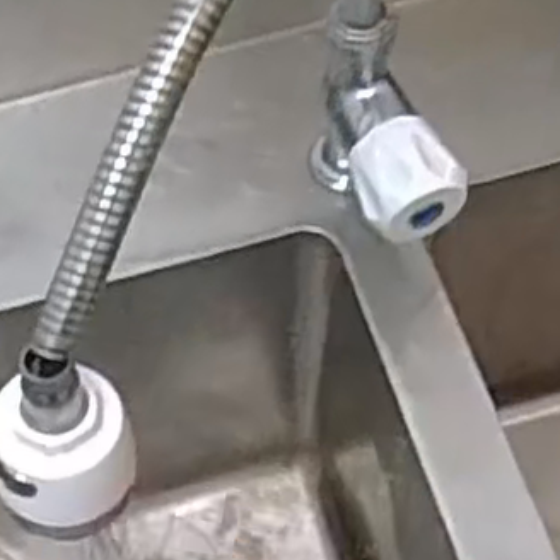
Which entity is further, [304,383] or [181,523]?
[181,523]

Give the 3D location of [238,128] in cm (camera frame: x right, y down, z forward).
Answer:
(-2.3, -8.2, 67.1)

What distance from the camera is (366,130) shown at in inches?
22.72

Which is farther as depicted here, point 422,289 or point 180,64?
point 422,289

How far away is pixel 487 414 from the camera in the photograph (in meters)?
0.572

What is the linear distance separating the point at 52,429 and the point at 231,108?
0.333m

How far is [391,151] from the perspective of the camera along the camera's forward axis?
1.840ft

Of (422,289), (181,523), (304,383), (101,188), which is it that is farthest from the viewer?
(181,523)

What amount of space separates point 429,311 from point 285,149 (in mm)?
129

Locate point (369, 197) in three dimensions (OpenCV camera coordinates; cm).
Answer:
(4.0, -3.7, 56.6)

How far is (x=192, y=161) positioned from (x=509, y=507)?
0.864 ft

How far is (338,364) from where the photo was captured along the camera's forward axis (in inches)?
30.77

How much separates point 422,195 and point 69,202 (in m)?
0.231

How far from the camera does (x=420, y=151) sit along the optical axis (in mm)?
560

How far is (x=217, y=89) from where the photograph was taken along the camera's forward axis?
0.671 metres

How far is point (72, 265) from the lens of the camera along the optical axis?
0.347 meters

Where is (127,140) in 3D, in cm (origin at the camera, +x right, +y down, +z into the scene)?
(-4.3, -3.9, 34.4)

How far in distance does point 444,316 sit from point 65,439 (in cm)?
26.0

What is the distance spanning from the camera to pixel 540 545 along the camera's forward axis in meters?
0.543

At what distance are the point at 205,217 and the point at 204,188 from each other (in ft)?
0.053

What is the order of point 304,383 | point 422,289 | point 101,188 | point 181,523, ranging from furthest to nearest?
1. point 181,523
2. point 304,383
3. point 422,289
4. point 101,188

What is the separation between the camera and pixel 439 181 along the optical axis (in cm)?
55.1
